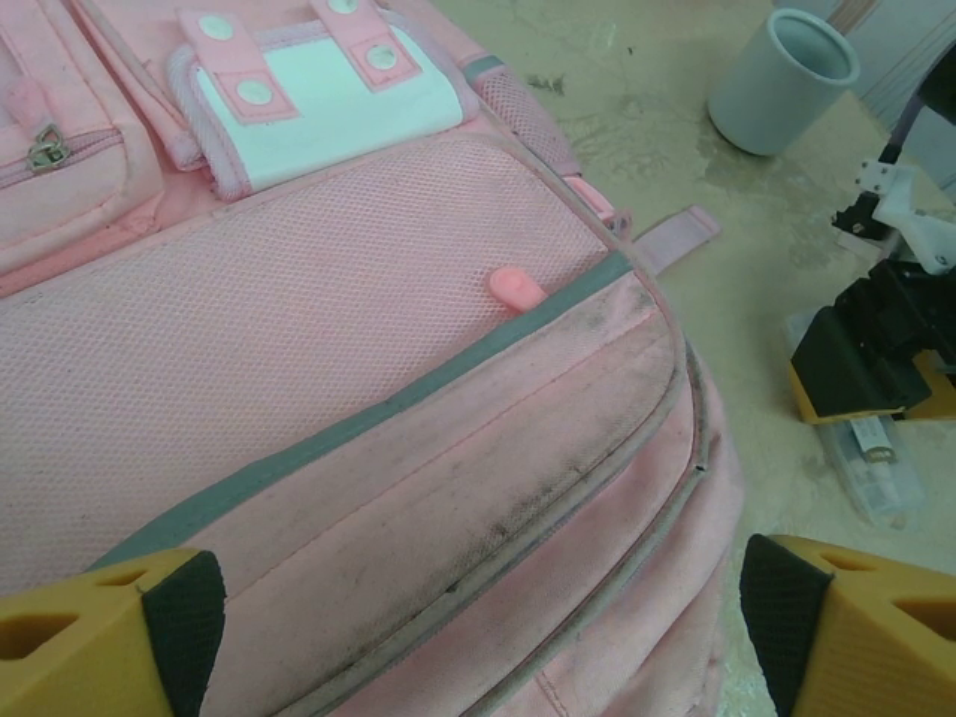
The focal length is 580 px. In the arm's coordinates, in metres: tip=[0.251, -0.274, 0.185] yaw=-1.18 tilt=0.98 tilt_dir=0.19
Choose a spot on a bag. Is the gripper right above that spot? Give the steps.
Bag: pixel (375, 375)
Going straight down, the gripper lands at: (400, 606)
Error right in the picture ≈ -0.012 m
Error up in the picture ≈ 0.068 m
Picture right, in the arm's axes = (cos(yaw), sin(yaw)) = (cos(-1.18), sin(-1.18)) = (0.381, -0.925)
Picture up, in the arm's axes = (-sin(yaw), cos(yaw)) = (0.925, 0.381)
Move = error right * picture right + error up * picture up = -0.012 * (0.381, -0.925) + 0.068 * (0.925, 0.381) = (0.058, 0.037) m
Target = tip + move = (0.251, -0.274) + (0.058, 0.037) = (0.309, -0.237) m
Distance to move = sqrt(0.058^2 + 0.037^2) = 0.069 m
Lined up (within 0.02 m)? 0.069 >= 0.02, so no
